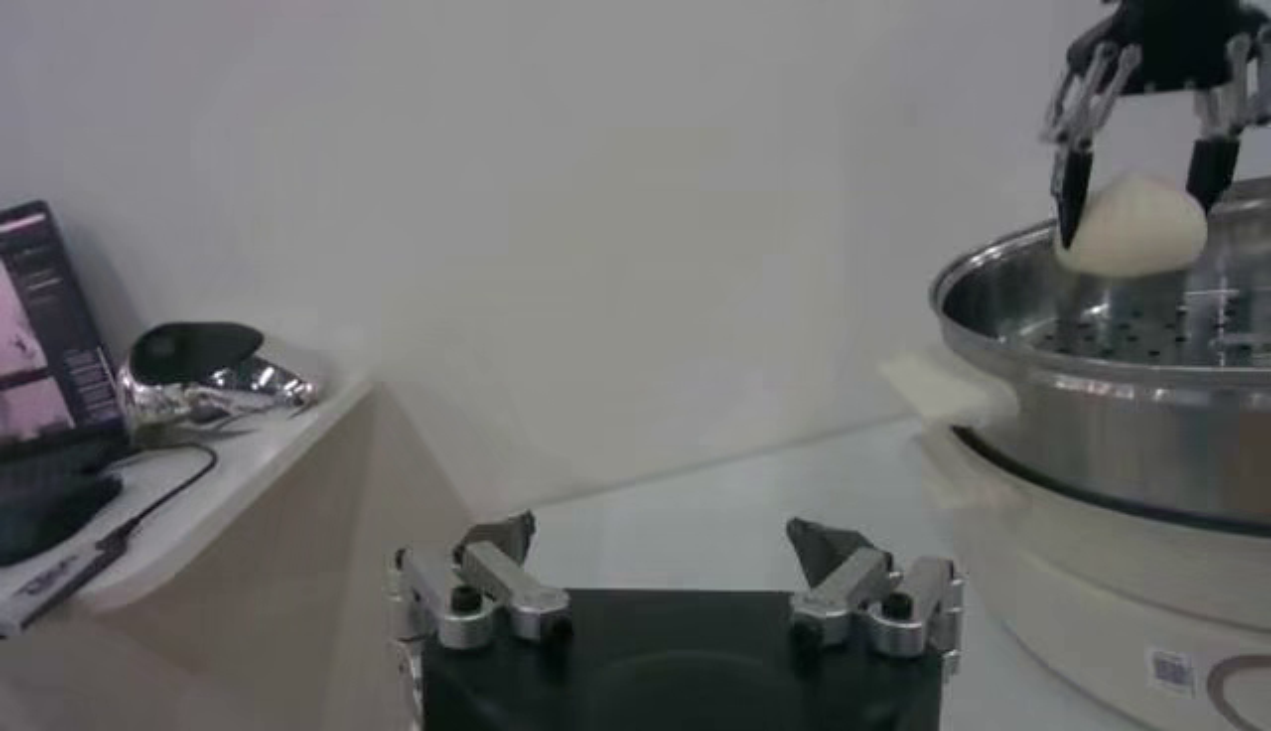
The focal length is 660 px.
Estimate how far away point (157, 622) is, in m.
0.838
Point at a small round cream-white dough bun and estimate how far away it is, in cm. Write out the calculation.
Position in the image: (1140, 237)
Opposite edges: (1130, 173), (1130, 277)
Apparent size = 277 - 173 = 104 px
True size: about 6.0 cm
Distance from the camera = focal length * true size / apparent size = 660 * 6.0 / 104 = 38.1 cm
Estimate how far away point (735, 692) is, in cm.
12.7
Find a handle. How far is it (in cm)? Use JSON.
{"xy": [950, 392], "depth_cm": 34.0}
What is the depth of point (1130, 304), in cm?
44.1
